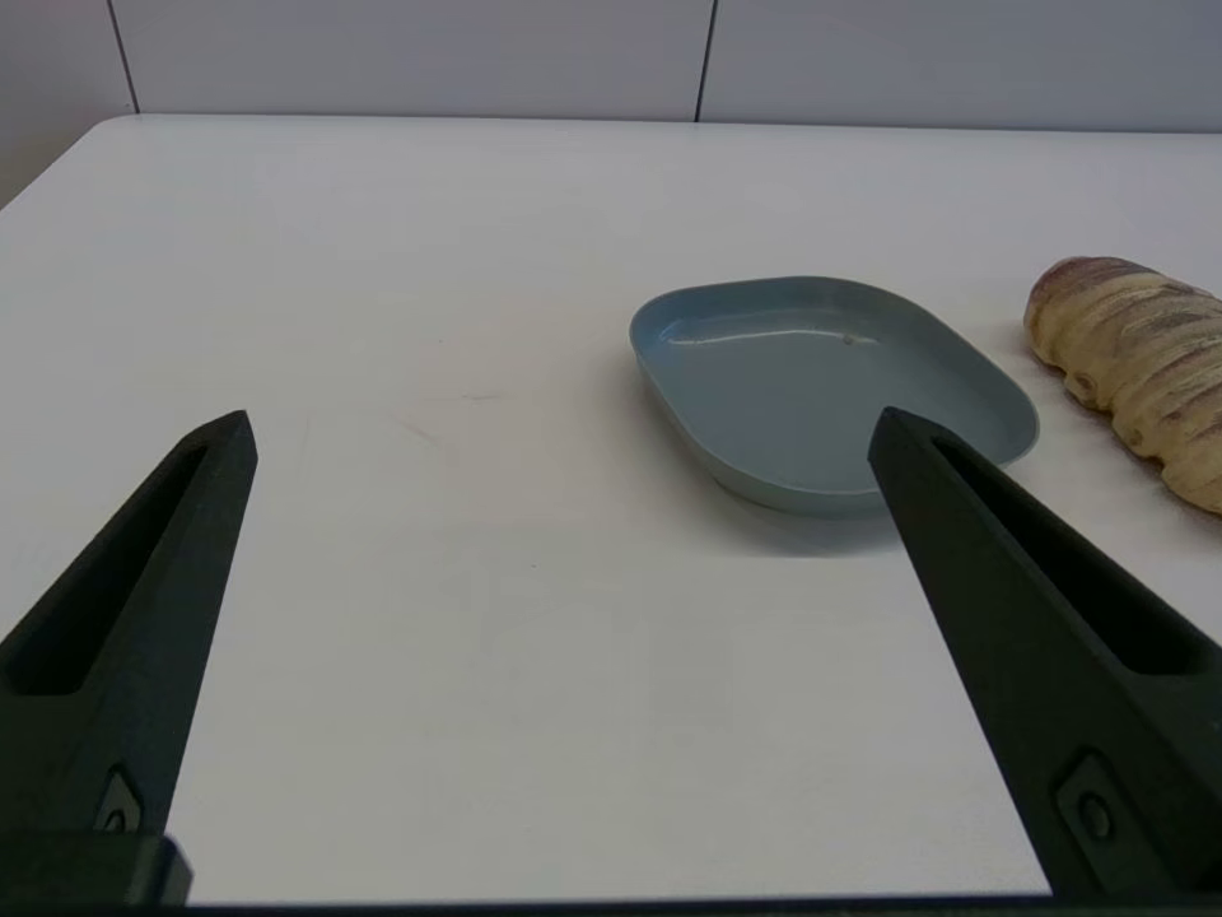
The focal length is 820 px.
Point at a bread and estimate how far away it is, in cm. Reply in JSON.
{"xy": [1193, 377], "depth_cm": 28.8}
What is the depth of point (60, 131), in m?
0.598
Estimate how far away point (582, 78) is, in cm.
57.5
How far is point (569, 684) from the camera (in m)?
0.231
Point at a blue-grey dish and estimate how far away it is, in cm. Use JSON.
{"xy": [780, 358], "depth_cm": 35.0}
